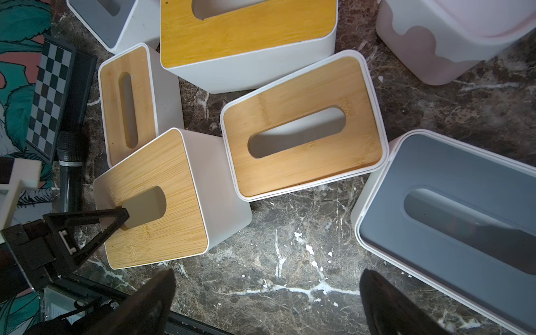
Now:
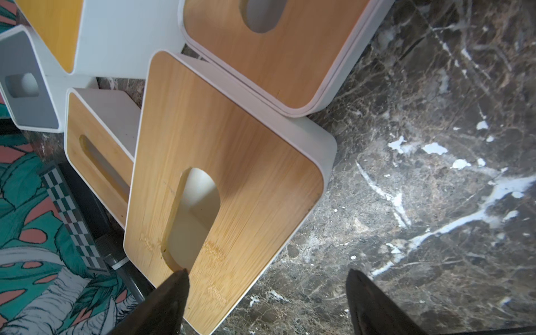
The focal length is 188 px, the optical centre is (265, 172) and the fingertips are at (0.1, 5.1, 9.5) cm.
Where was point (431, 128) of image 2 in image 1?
[314, 239]
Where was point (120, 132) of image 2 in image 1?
[159, 100]
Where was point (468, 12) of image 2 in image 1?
[350, 206]
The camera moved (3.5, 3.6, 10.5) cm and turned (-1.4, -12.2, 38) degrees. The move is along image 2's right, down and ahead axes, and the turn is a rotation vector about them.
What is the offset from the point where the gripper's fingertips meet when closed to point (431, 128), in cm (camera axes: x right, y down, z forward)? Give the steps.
Match in image 1: (314, 239)
Lens distortion: small, but non-square pixels can throw off triangulation
Estimated depth ≈ 14.3 cm
Right of the camera ≈ 12.7 cm
Down from the camera ≈ -3.1 cm
From the fingertips = (right, down, depth) - fingertips = (12.7, -3.1, 14.3) - (0.1, 5.1, 9.5) = (12.6, -8.2, 4.8) cm
Between the fingers? no
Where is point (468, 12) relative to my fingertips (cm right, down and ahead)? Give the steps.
Match in image 1: (350, 206)
Lens distortion: small, but non-square pixels can throw off triangulation
Estimated depth ≈ 12.0 cm
Right of the camera ≈ 13.0 cm
Down from the camera ≈ -9.5 cm
From the fingertips = (right, down, depth) - fingertips = (13.0, -9.5, 12.0) - (0.1, 5.1, 9.5) = (12.9, -14.6, 2.5) cm
Between the fingers? no
